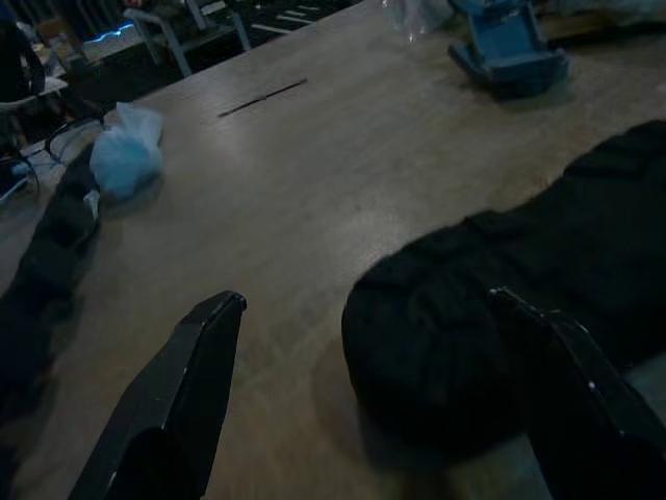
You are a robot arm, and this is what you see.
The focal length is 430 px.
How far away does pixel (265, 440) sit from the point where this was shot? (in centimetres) 17.1
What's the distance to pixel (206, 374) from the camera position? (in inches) 3.2
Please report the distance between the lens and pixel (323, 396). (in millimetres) 178
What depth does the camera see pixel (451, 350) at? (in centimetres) 14.0
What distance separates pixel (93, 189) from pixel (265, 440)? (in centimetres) 26.1
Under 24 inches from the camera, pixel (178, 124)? yes
